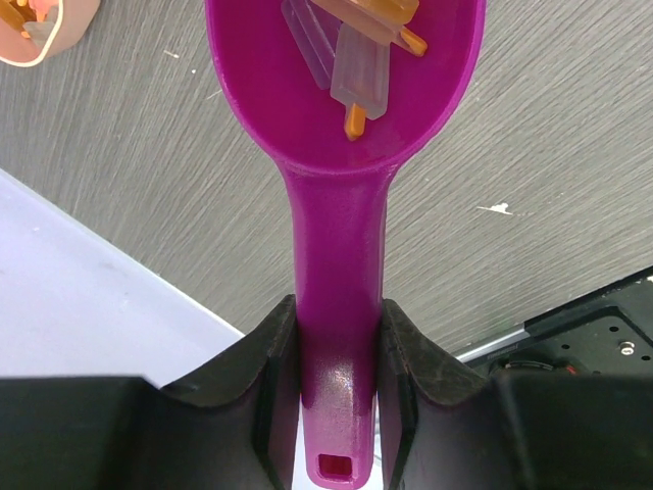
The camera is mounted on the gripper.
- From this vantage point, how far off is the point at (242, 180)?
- It's roughly 35.5 cm from the lens.
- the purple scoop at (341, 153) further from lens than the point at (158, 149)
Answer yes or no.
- No.
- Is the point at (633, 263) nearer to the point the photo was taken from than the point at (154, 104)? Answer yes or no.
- Yes.
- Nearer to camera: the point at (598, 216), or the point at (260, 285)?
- Pretty sure it's the point at (598, 216).
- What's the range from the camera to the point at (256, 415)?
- Looks like 6.6 cm.
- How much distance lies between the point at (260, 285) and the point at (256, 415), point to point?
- It's about 37.5 cm.
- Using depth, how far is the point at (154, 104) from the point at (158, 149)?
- It comes to 4.0 cm.
